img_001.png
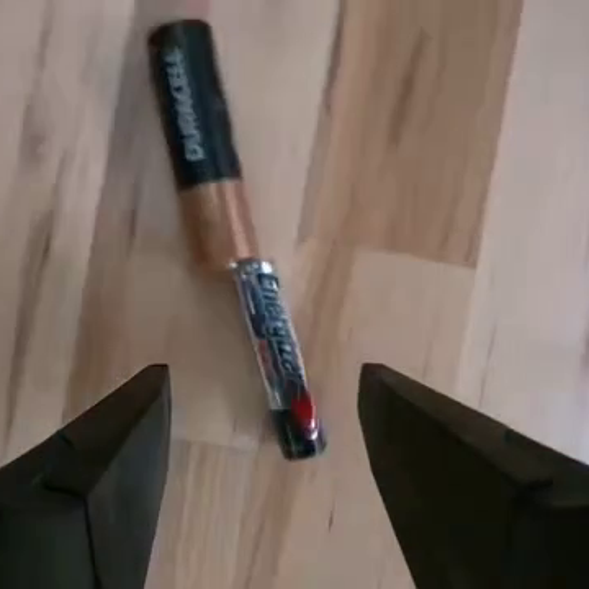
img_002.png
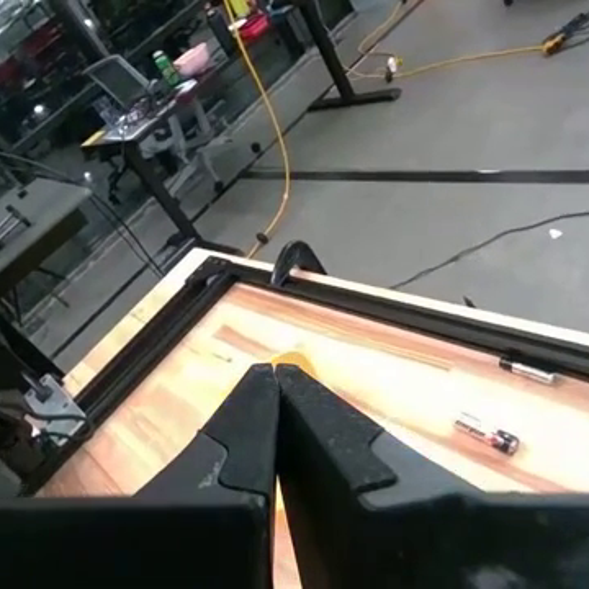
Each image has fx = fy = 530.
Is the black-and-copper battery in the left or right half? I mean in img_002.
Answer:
Right
